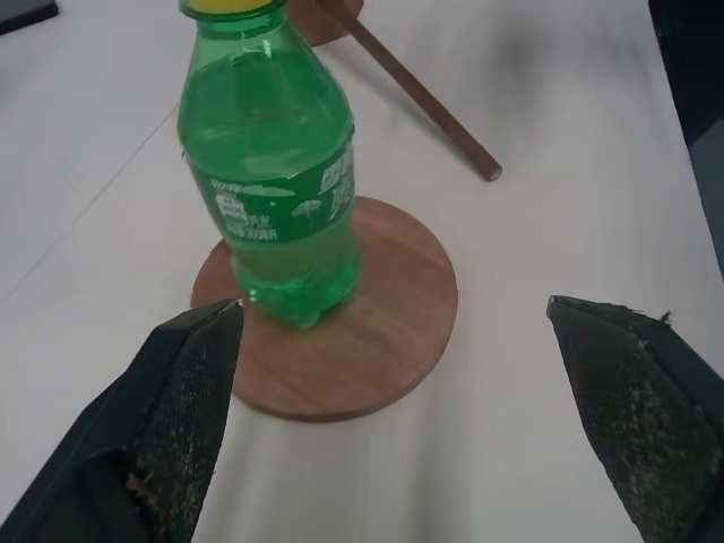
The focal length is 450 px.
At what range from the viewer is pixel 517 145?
0.31 metres

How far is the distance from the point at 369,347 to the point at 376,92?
227 mm

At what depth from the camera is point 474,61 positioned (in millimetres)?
376

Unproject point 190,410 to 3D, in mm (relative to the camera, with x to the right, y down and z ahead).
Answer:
(-28, 22, 72)

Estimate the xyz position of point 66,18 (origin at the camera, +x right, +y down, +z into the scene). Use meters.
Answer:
(-0.311, -0.268, 0.464)

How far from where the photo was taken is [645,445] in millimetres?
70

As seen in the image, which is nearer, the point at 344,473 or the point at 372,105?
the point at 344,473

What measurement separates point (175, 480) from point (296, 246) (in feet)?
0.40

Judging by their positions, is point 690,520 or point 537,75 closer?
point 690,520

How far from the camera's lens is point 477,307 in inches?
9.38

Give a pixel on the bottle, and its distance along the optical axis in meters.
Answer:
[272, 170], 0.148 meters

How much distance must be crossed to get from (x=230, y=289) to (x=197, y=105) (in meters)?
0.11

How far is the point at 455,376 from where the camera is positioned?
0.22m

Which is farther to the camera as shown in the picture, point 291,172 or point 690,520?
point 291,172

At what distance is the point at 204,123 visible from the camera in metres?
0.15

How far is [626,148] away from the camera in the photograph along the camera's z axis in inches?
12.07

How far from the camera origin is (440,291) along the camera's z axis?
233 mm

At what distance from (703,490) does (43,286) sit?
0.30 meters
